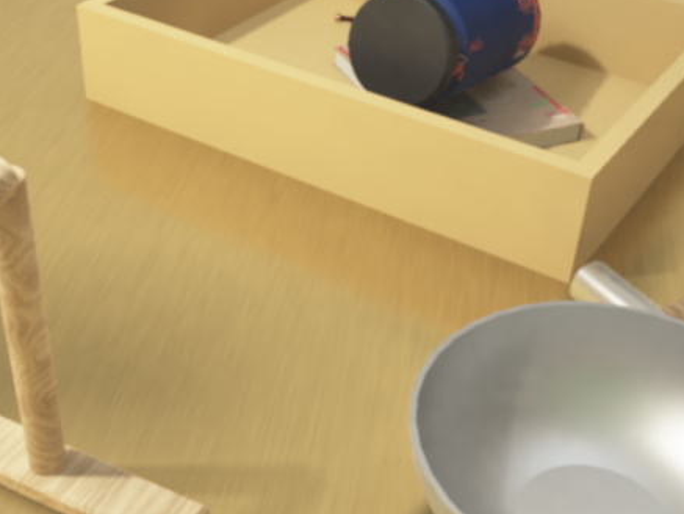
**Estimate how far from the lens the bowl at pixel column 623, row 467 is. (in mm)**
531

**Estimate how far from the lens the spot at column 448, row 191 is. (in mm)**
679

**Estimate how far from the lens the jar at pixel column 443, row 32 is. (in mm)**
698

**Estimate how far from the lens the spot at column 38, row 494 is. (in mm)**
493

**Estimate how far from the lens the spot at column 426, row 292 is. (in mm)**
647

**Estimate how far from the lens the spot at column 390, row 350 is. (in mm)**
602

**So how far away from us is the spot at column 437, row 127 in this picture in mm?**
660

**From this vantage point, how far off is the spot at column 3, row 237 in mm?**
418

